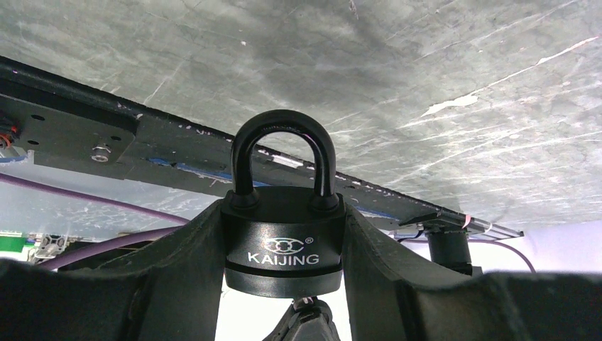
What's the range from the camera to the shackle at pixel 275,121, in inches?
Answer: 5 in
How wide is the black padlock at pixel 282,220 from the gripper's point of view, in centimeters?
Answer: 5 cm
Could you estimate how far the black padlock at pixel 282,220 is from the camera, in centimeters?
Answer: 13 cm
